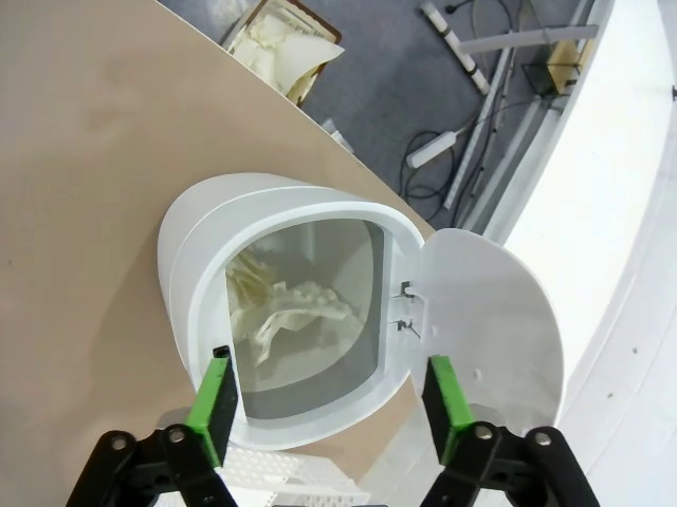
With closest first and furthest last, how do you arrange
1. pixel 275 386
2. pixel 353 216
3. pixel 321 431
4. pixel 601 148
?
pixel 353 216, pixel 321 431, pixel 275 386, pixel 601 148

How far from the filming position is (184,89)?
0.23 metres

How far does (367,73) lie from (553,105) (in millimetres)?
1270

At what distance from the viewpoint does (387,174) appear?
1.44 meters

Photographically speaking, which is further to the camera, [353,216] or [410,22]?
[410,22]

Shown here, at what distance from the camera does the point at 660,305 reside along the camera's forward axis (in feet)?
3.29

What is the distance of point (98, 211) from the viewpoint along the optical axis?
0.741ft

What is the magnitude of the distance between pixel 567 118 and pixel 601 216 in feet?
0.83

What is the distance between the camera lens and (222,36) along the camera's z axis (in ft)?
3.00

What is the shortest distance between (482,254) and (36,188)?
0.27 metres

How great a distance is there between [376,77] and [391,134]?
0.23 m

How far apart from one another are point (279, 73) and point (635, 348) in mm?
1427

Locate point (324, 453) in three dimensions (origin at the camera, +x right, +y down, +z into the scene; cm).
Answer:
(-1.7, 22.1, 41.1)

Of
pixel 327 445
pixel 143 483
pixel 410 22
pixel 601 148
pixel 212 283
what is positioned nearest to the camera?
pixel 143 483

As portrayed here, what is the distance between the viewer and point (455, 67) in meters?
1.47

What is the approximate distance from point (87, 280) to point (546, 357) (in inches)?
10.91

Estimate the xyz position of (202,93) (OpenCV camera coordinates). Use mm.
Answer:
(-95, -119, 238)

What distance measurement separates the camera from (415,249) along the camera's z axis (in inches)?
7.64

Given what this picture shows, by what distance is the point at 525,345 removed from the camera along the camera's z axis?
122 millimetres

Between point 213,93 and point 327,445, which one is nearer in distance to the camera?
point 213,93

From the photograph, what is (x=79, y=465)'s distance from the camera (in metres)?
0.26

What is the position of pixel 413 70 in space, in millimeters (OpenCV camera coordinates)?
(293, -767, 1368)
